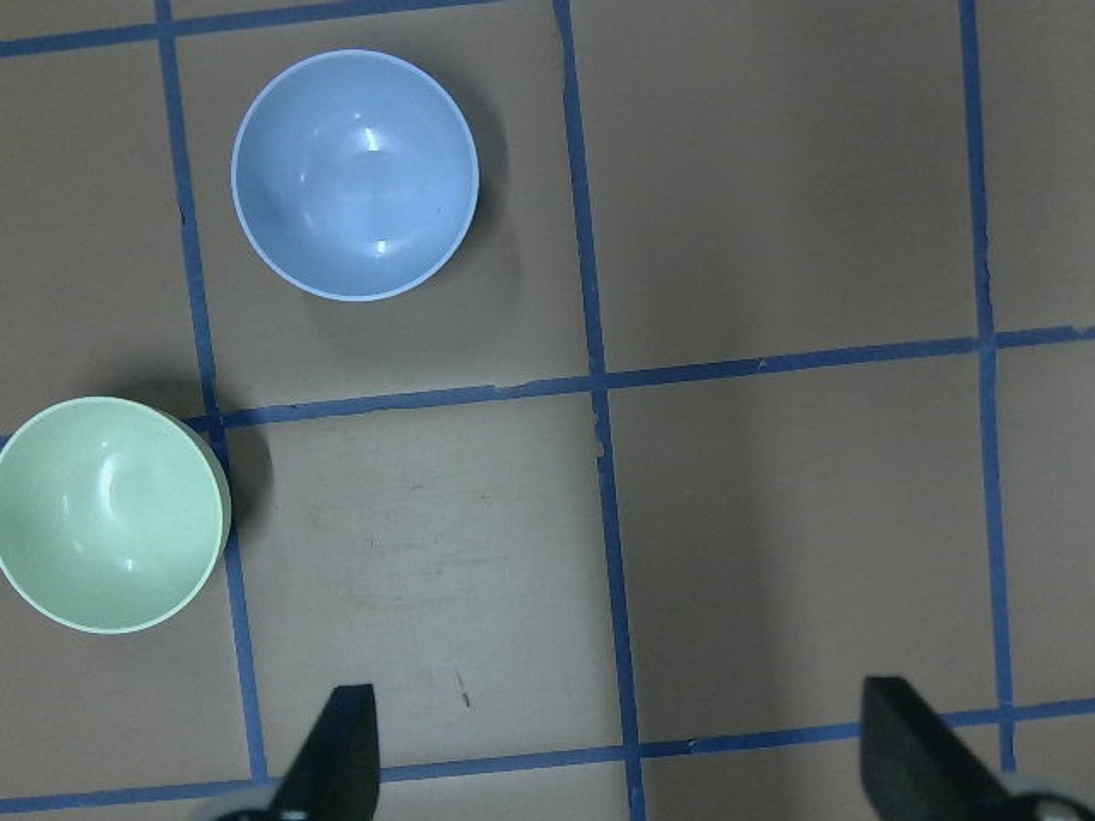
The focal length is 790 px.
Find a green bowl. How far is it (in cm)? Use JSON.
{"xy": [115, 505], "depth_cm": 49.5}
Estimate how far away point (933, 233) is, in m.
0.486
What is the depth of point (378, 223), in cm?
48.3
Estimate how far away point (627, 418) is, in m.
0.497
